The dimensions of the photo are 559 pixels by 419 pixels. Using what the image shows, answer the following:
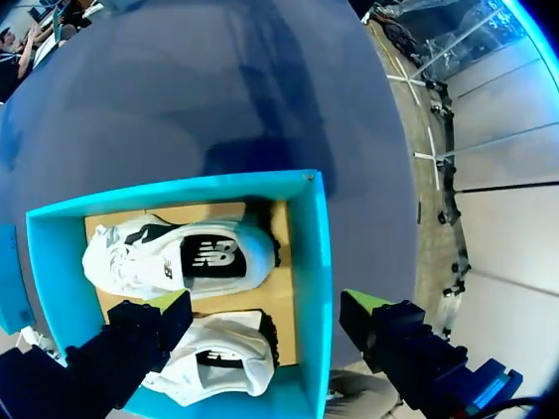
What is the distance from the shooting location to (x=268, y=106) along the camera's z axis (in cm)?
29.8

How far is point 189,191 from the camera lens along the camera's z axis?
6.30 inches

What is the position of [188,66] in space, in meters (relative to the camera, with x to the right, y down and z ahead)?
(-0.157, -0.257, 0.284)

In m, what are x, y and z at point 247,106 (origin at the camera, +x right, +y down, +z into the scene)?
(-0.047, -0.159, 0.294)

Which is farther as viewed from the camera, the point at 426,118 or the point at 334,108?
the point at 426,118

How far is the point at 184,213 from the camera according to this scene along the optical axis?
0.28 m

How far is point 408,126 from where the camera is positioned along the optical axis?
1190 mm

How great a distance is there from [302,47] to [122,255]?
44.1 cm

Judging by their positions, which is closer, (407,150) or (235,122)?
(235,122)

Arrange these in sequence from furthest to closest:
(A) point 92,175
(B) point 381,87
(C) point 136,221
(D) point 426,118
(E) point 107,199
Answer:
(D) point 426,118, (B) point 381,87, (A) point 92,175, (C) point 136,221, (E) point 107,199

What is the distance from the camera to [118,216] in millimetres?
262

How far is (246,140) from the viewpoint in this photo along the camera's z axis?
0.961 ft

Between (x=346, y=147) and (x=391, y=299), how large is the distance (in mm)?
277

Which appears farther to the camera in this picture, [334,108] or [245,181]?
[334,108]

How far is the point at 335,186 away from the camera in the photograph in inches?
12.07

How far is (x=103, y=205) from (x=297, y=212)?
0.705 ft

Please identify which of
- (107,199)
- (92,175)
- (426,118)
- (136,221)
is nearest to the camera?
(107,199)

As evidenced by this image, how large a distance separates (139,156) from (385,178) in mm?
403

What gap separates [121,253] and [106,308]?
0.20 m

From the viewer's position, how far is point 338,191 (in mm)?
307

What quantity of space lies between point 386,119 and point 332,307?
331 millimetres

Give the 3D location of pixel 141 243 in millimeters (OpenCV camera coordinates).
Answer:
(-148, 37, 189)

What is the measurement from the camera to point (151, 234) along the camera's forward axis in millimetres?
202
